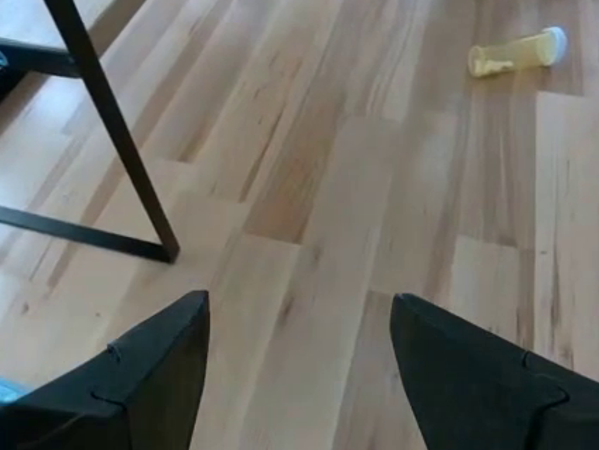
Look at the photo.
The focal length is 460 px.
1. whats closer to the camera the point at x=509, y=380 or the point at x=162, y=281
The point at x=509, y=380, by the look of it.
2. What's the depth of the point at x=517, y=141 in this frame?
Close to 31.4cm.
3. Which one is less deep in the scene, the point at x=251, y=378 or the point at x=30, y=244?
The nearer one is the point at x=251, y=378.
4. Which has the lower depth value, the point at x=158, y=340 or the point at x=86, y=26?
The point at x=158, y=340, I think.
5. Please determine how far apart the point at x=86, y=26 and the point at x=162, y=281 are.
14.4cm
